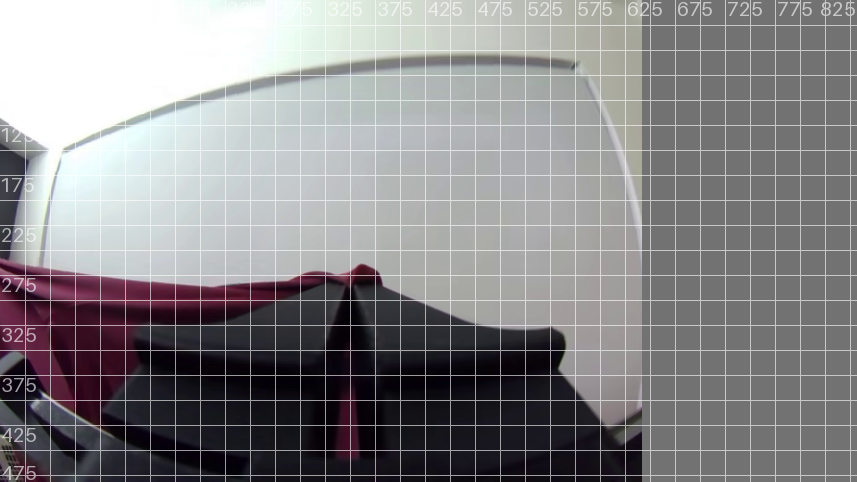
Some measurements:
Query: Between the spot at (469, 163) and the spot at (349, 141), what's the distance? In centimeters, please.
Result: Roughly 24.5 cm
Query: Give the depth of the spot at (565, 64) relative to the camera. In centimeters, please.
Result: Roughly 49.9 cm
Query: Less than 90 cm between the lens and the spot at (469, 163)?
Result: Yep
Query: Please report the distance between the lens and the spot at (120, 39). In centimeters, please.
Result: Roughly 85.4 cm
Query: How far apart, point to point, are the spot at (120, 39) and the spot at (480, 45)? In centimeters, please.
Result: Roughly 131.6 cm
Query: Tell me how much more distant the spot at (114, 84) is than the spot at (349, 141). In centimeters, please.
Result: Roughly 26.5 cm
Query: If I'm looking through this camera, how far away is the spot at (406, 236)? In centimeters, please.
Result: Roughly 54.1 cm
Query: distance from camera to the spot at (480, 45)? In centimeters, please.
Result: Roughly 55.5 cm
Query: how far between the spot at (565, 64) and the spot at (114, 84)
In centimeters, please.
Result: Roughly 149.0 cm
